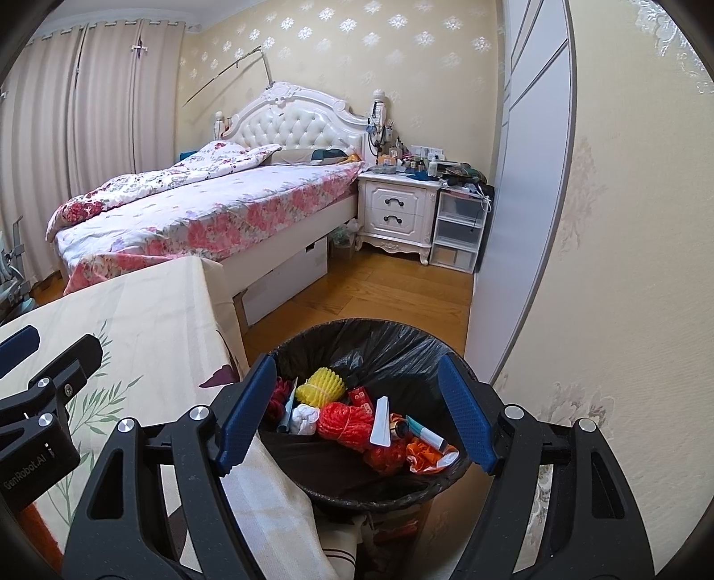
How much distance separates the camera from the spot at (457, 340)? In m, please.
1.199 metres
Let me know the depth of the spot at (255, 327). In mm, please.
1218 millimetres
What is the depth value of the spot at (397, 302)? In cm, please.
145.3 centimetres
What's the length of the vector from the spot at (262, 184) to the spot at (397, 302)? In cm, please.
90.1 centimetres
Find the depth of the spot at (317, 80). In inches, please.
72.5 inches
